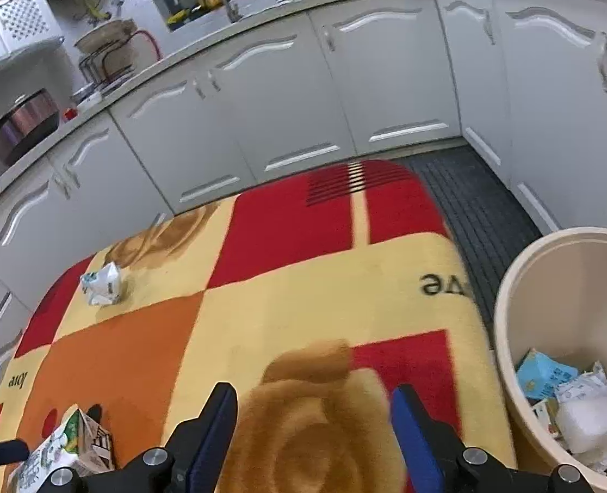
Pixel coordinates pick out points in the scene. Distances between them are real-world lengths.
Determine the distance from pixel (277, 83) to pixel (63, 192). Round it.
around 86 cm
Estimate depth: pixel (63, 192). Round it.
around 93 cm
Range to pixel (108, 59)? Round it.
around 150 cm
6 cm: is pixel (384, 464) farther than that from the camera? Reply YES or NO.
YES
